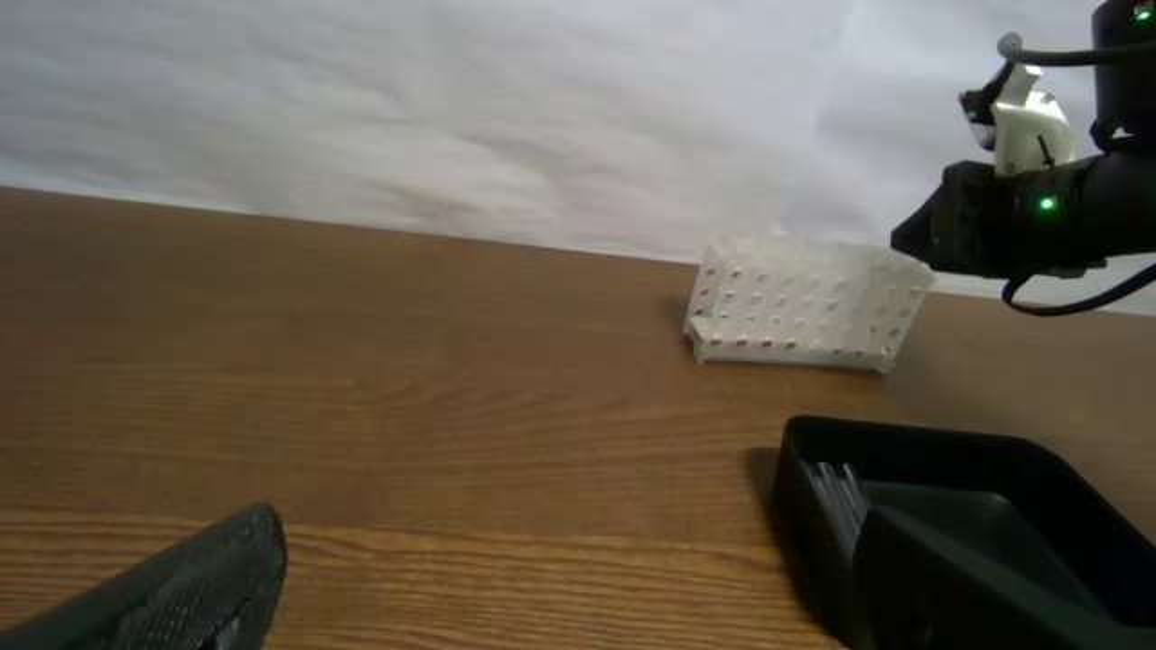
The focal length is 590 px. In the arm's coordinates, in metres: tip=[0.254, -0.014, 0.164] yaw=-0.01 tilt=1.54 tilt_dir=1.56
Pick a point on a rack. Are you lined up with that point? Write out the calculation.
Rack: pixel (806, 309)
Going straight down, the gripper lands: below the picture
Error right in the picture: about 0.188 m
Error up in the picture: about 0.361 m
Picture right, in the arm's axes = (cos(yaw), sin(yaw)) = (cos(-0.01), sin(-0.01)) = (1.000, -0.010)
Picture up, in the arm's axes = (-sin(yaw), cos(yaw)) = (0.010, 1.000)
Move = error right * picture right + error up * picture up = 0.188 * (1.000, -0.010) + 0.361 * (0.010, 1.000) = (0.192, 0.359) m
Goal = tip + move = (0.254, -0.014) + (0.192, 0.359) = (0.446, 0.345) m
Length of the move = sqrt(0.192^2 + 0.359^2) = 0.407 m
Lined up (within 0.02 m)? 0.407 >= 0.02, so no
